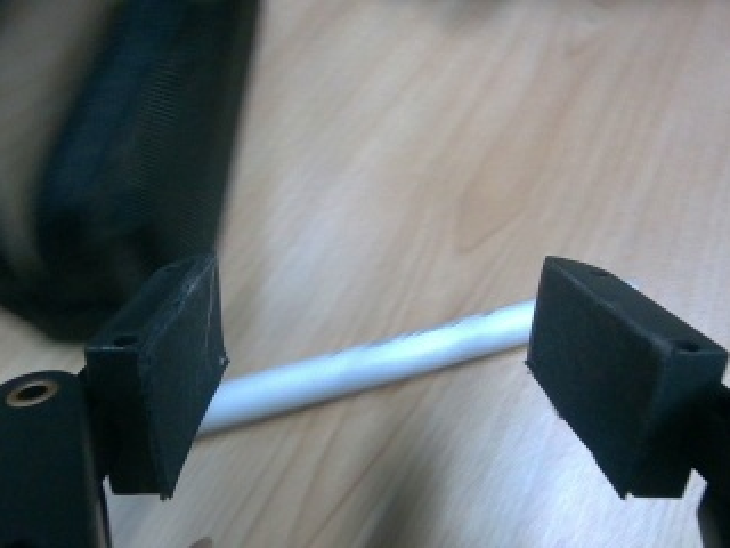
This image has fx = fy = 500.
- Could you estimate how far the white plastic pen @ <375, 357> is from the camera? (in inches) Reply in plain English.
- The white plastic pen @ <375, 357> has a depth from the camera of 6.0 inches.
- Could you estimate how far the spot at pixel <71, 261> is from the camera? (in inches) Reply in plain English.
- The spot at pixel <71, 261> has a depth from the camera of 4.4 inches.
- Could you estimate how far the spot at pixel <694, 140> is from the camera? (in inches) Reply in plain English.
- The spot at pixel <694, 140> has a depth from the camera of 8.2 inches.
